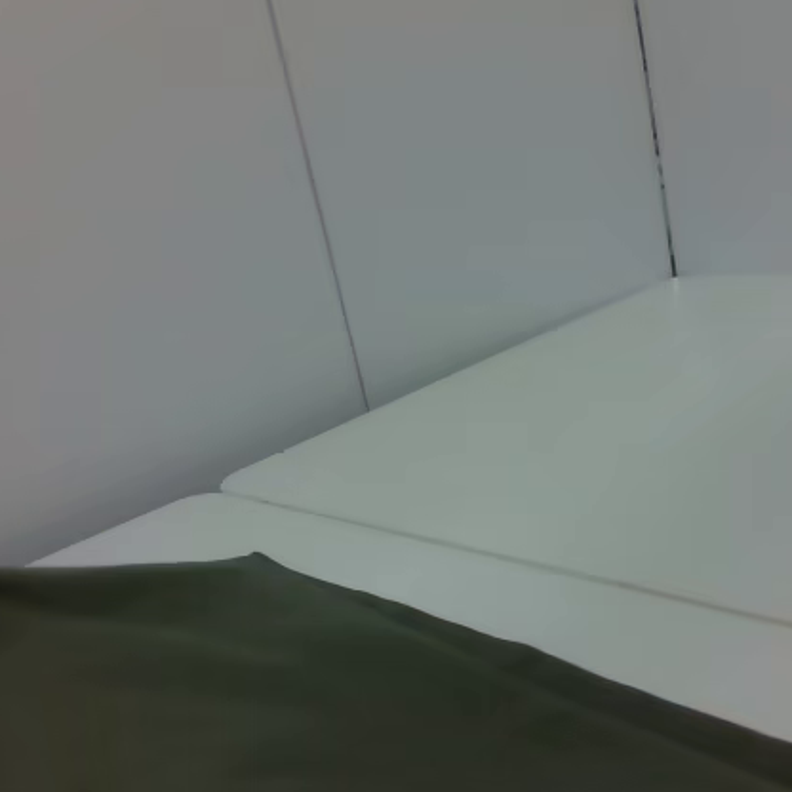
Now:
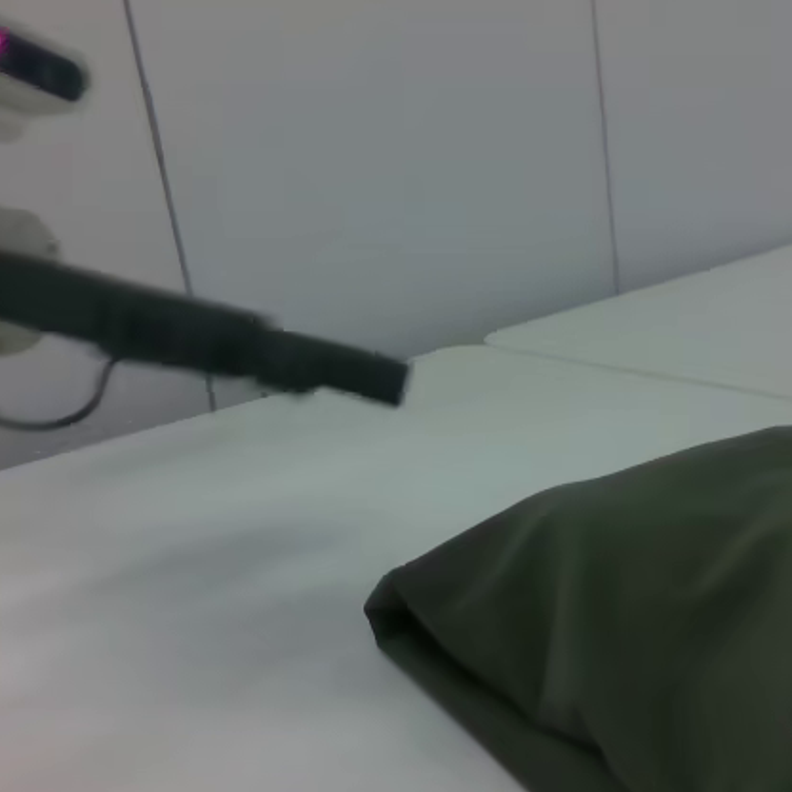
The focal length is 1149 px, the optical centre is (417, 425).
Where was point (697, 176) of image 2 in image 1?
[431, 279]
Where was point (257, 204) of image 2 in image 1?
out of view
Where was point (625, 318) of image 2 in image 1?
[365, 444]
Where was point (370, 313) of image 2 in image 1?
[95, 468]
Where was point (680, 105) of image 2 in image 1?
[403, 213]
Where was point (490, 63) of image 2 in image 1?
[194, 196]
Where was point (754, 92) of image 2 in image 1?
[477, 191]
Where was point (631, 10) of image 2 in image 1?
[338, 126]
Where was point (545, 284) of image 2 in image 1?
[286, 409]
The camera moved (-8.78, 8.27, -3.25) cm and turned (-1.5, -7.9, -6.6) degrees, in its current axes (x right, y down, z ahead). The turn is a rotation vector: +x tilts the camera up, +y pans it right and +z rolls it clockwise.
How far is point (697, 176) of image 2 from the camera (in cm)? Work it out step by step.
In image 1: (431, 279)
Lens distortion: small
Corrected for the turn = (431, 279) rotated by (1.5, 7.9, 6.6) degrees = (610, 258)
Shift in x = 610 − 697 = -87 px
Pixels from centre = 610 − 417 = 193 px
Depth = (focal length × move right − pixels from centre × move ahead) ÷ shift = (1149 × (-8.78) − 193 × (-3.25)) ÷ (-87) = (-10088.22 − (-627.25)) ÷ (-87) = -9460.97 ÷ (-87) = 108.7 cm
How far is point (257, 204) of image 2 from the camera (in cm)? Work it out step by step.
In image 1: out of view, so can't triangulate
Depth by eye ≈ 90.5 cm
